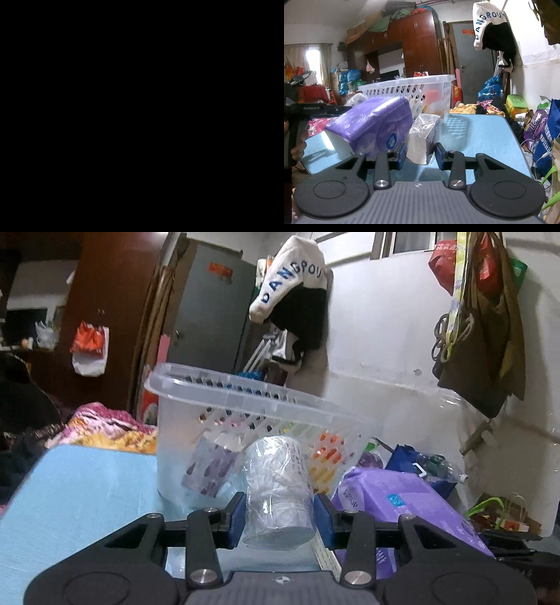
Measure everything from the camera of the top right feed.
What's the distance from my viewpoint to the surface at (367, 40) (feet)? Leave out the unit.
8.8

Who is nearer to the camera, the surface at (398, 72) or the surface at (475, 70)?
surface at (475, 70)

Guess how far the surface at (453, 97) is from the lens. (in feet) Leave out the unit.
8.4

Tell me if the surface at (438, 84) is nearer to the camera than 0.5ft. Return a boolean.
False

